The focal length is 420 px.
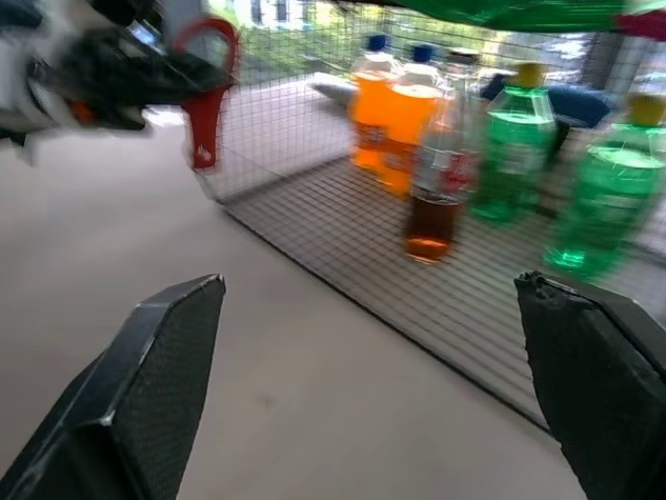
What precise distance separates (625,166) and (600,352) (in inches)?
11.19

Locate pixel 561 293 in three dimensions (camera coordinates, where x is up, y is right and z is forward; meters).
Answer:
(-0.008, 0.044, 0.080)

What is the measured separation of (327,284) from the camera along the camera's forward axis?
34.7 centimetres

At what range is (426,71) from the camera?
1.320 feet

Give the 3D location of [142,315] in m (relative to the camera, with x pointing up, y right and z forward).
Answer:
(-0.012, -0.034, 0.073)

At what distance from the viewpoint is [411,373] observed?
27.8cm

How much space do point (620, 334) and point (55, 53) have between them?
0.32 meters

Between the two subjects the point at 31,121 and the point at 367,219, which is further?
the point at 367,219

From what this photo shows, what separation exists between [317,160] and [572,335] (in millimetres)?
473

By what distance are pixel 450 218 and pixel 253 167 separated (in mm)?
265

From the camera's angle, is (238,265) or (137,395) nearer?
(137,395)

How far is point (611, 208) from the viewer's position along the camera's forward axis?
30.2 cm

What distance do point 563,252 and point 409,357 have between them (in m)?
0.17

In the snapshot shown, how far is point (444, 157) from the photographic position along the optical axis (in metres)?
0.32

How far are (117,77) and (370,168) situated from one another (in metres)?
0.30

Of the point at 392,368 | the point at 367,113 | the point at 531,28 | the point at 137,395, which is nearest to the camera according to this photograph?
the point at 137,395

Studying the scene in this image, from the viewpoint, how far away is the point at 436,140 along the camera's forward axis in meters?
0.32

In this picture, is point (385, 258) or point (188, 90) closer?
point (188, 90)

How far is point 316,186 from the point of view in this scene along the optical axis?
0.48 m

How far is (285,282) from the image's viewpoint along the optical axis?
34.7cm

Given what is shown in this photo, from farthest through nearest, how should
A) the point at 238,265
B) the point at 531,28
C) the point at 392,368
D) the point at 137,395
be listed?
the point at 238,265 > the point at 392,368 > the point at 531,28 > the point at 137,395

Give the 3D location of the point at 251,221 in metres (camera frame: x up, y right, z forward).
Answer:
(0.028, -0.080, 0.414)

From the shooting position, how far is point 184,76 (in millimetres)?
262
